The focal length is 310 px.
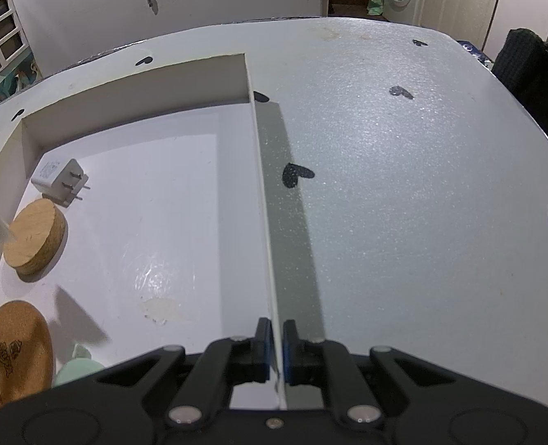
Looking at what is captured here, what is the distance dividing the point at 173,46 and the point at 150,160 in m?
0.266

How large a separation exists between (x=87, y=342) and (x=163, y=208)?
109 millimetres

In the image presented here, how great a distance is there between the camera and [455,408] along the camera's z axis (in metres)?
0.046

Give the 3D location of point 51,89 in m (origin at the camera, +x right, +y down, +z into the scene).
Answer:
(-0.378, -0.239, 0.383)

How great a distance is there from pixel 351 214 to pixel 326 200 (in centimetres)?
2.0

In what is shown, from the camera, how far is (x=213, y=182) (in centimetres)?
22.4

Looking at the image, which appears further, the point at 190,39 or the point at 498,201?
the point at 190,39

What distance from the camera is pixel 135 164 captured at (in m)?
0.243

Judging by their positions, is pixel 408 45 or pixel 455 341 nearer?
pixel 455 341

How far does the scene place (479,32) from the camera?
3.974 ft

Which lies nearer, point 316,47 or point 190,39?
point 316,47

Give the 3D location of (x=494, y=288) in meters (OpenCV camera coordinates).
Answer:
(0.151, 0.042, 0.165)

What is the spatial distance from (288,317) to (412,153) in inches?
6.79

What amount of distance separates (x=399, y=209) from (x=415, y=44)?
1.126 feet

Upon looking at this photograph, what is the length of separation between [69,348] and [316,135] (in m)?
0.249

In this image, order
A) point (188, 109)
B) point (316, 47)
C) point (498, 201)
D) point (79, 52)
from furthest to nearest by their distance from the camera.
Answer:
point (79, 52) → point (316, 47) → point (188, 109) → point (498, 201)

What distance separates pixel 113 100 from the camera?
0.864ft

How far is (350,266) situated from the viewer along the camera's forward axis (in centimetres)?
18.2

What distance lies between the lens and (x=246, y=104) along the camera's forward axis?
0.280m

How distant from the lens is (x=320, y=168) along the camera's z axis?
22.8cm

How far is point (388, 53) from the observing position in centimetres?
35.0

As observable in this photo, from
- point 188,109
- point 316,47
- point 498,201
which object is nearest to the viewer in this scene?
point 498,201

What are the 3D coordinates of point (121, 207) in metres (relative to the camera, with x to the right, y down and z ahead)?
(-0.119, -0.014, 0.217)
